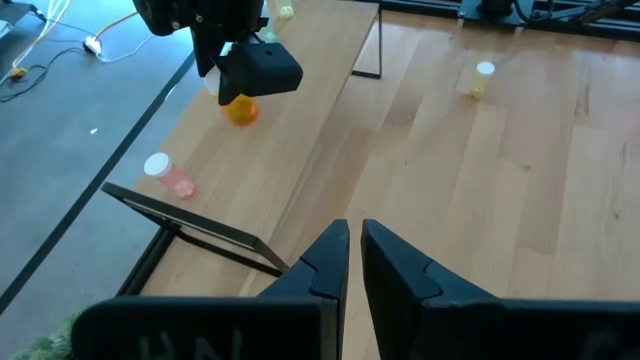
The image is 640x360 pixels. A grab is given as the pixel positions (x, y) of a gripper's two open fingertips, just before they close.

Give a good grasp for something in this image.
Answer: [[155, 194], [188, 162]]

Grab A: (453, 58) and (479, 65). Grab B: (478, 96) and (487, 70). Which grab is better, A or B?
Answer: B

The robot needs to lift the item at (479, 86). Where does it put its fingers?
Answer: [[466, 79], [494, 85]]

